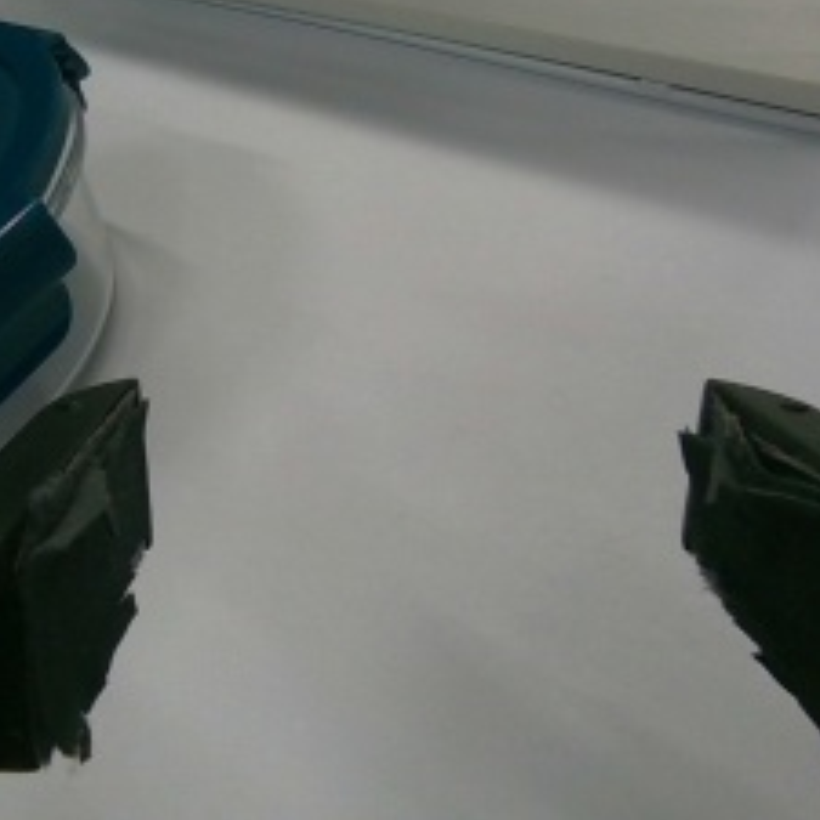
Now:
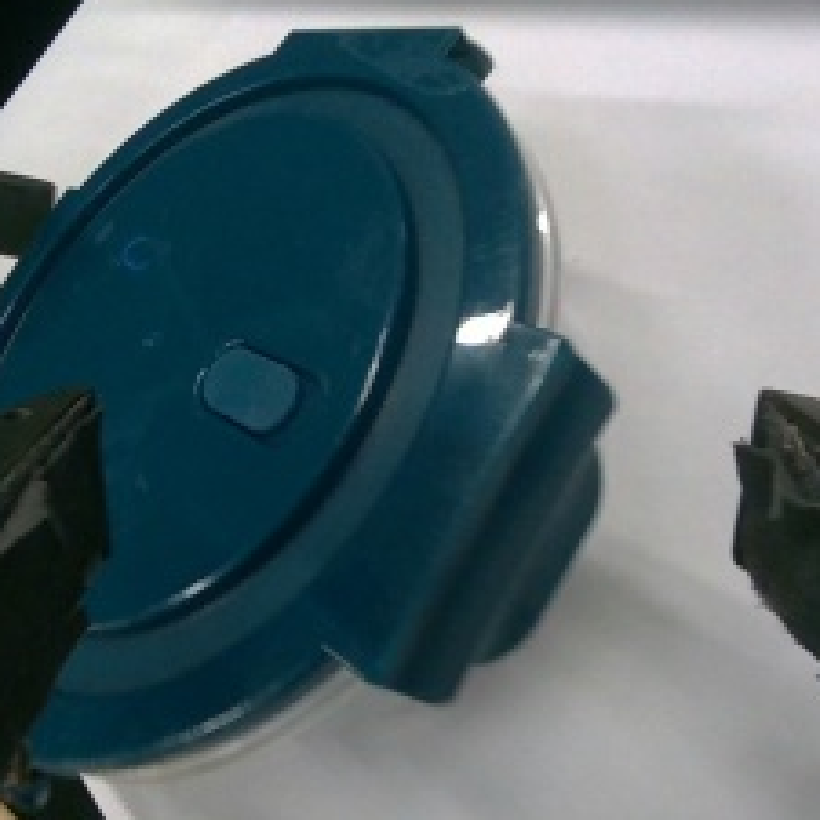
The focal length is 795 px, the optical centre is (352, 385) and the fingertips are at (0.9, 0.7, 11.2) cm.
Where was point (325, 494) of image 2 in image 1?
out of view
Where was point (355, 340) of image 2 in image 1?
out of view
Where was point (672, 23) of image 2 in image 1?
[254, 100]
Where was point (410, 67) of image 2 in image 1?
[23, 52]
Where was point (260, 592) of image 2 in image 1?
out of view
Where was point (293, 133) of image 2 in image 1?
out of view
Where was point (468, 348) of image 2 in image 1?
out of view
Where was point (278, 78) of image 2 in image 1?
out of view
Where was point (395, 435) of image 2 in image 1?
out of view
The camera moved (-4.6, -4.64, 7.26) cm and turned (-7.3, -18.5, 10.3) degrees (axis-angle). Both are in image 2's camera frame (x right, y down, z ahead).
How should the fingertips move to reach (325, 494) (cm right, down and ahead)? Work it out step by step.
Same point in image 1: out of view, so can't triangulate
Estimated depth ≈ 11.4 cm
Right of the camera = (x − centre x) × depth ÷ focal length = (325 − 352) × 11.4 ÷ 795 = -0.4 cm
Down from the camera = (y − centre y) × depth ÷ focal length = (494 − 385) × 11.4 ÷ 795 = 1.6 cm
From the fingertips = (right, down, depth) − fingertips = (-0.4, 1.6, 11.4) − (0.9, 0.7, 11.2) = (-1.3, 0.9, 0.2) cm
Would closing now pinch that exact spot? yes
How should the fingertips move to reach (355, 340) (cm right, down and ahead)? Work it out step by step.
Same point in image 1: out of view, so can't triangulate
Estimated depth ≈ 12.0 cm
Right of the camera = (x − centre x) × depth ÷ focal length = (355 − 352) × 12.0 ÷ 795 = 0.0 cm
Down from the camera = (y − centre y) × depth ÷ focal length = (340 − 385) × 12.0 ÷ 795 = -0.7 cm
From the fingertips = (right, down, depth) − fingertips = (0.0, -0.7, 12.0) − (0.9, 0.7, 11.2) = (-0.9, -1.4, 0.8) cm
Would closing now pinch that exact spot? maybe
